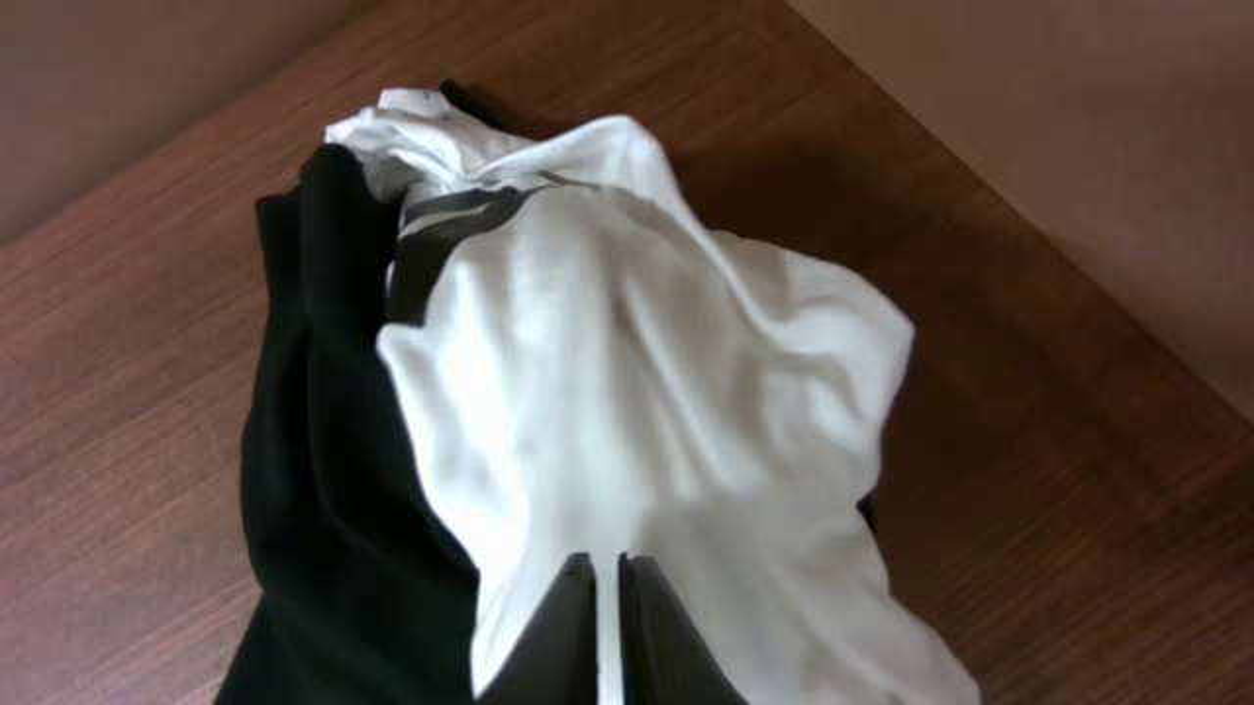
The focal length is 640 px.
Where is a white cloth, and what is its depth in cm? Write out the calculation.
Pixel: (647, 371)
Edge pixels: (415, 444), (906, 356)
Size in the image = √((906 − 415)² + (444 − 356)²) = 499 px
True size ≈ 12.4 cm
Distance from the camera = focal length × true size / size in the image = 640 × 12.4 / 499 = 15.9 cm
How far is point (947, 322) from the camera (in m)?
0.23
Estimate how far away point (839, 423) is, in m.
0.15
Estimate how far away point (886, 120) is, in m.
0.26
